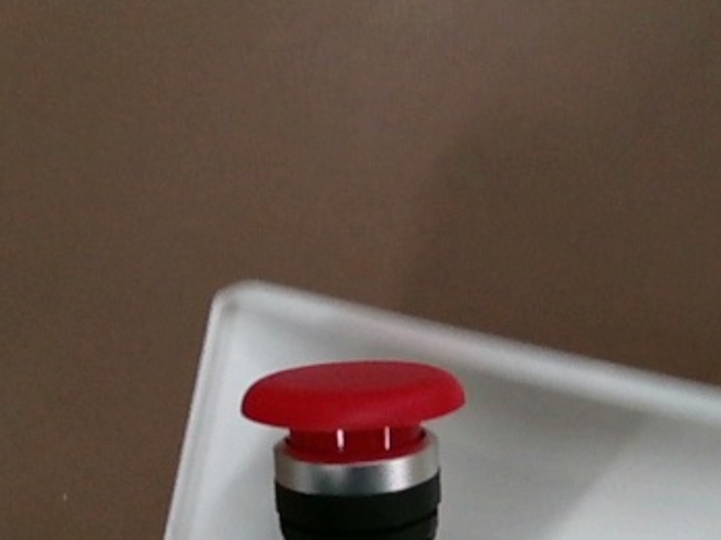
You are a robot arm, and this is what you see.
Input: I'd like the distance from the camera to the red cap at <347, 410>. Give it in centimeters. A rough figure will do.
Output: I'd say 13 centimeters.
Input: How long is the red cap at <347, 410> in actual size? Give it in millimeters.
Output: I'd say 36 millimeters.
